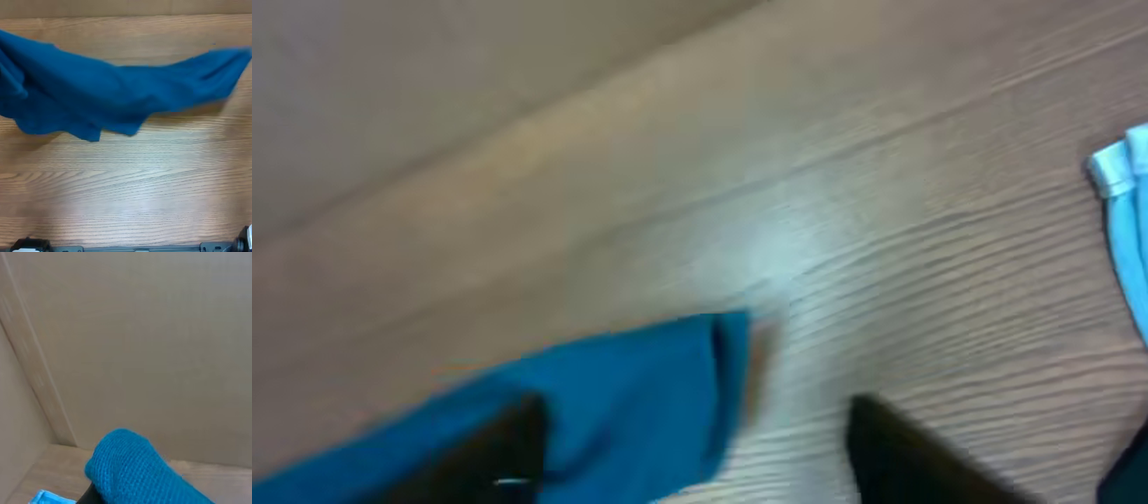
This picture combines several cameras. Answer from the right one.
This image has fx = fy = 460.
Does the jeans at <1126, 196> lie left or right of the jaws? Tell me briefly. Going by the photo, right.
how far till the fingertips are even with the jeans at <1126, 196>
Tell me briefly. 9.7 inches forward.
